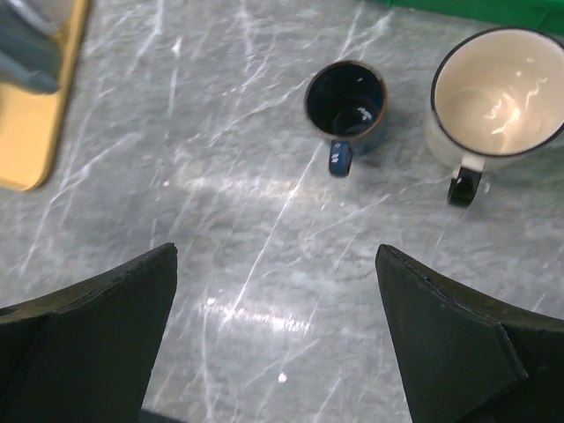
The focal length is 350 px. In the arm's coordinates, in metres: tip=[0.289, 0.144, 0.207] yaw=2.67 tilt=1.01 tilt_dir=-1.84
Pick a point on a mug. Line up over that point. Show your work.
Mug: pixel (345, 94)
Spot straight below the gripper: (348, 247)
Offset right in the image: about 0.007 m
Offset up in the image: about 0.135 m
Image right, in the arm's axes = (cos(yaw), sin(yaw)) = (cos(2.67), sin(2.67)) = (-0.891, 0.454)
Image up, in the arm's axes = (-sin(yaw), cos(yaw)) = (-0.454, -0.891)
Move = offset right * image right + offset up * image up = 0.007 * (-0.891, 0.454) + 0.135 * (-0.454, -0.891) = (-0.068, -0.117) m
New position = tip + move = (0.289, 0.144) + (-0.068, -0.117) = (0.221, 0.027) m
Distance to move = sqrt((-0.068)^2 + (-0.117)^2) = 0.135 m
Lined up to begin with (within 0.02 m)? 0.135 >= 0.02, so no
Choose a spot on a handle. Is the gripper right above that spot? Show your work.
Handle: pixel (341, 150)
Spot straight below the gripper: (348, 247)
Offset right in the image: about 0.007 m (as if seen from straight overhead; perspective puts the point's pixel left of the landing spot)
Offset up in the image: about 0.076 m
Image right, in the arm's axes = (cos(yaw), sin(yaw)) = (cos(2.67), sin(2.67)) = (-0.891, 0.454)
Image up, in the arm's axes = (-sin(yaw), cos(yaw)) = (-0.454, -0.891)
Move = offset right * image right + offset up * image up = 0.007 * (-0.891, 0.454) + 0.076 * (-0.454, -0.891) = (-0.041, -0.065) m
New position = tip + move = (0.289, 0.144) + (-0.041, -0.065) = (0.248, 0.079) m
Distance to move = sqrt((-0.041)^2 + (-0.065)^2) = 0.077 m
Lined up (within 0.02 m)? 0.077 >= 0.02, so no
